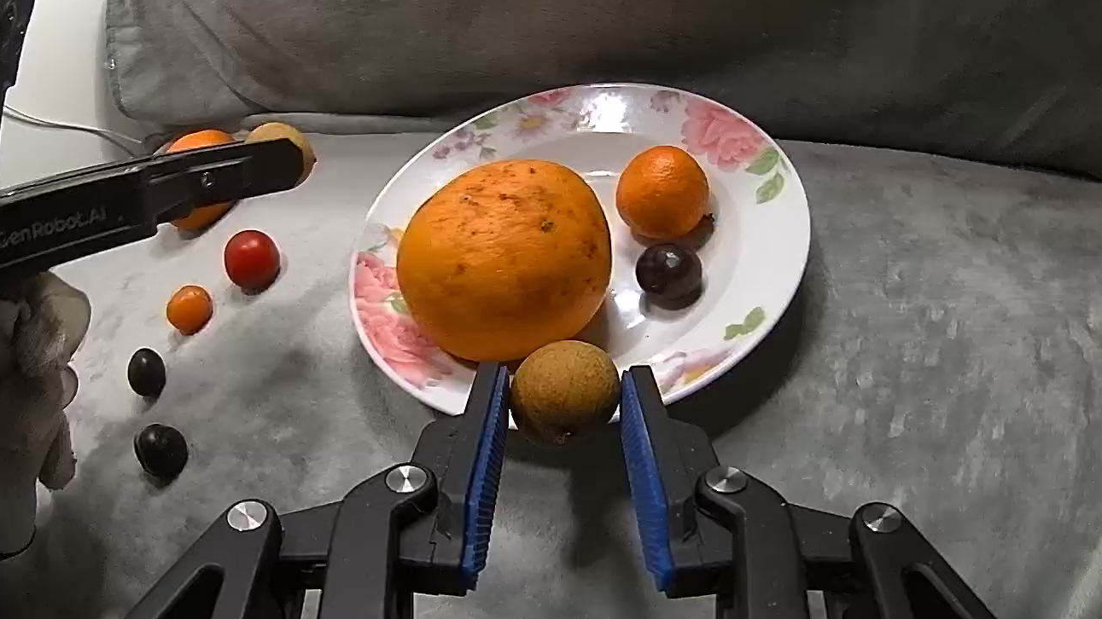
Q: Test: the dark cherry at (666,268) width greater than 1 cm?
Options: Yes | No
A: Yes
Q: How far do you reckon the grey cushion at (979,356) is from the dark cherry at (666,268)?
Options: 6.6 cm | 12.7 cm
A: 12.7 cm
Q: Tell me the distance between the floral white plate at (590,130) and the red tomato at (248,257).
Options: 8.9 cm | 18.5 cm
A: 18.5 cm
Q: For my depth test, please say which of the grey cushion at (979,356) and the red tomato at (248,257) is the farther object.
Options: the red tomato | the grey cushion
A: the red tomato
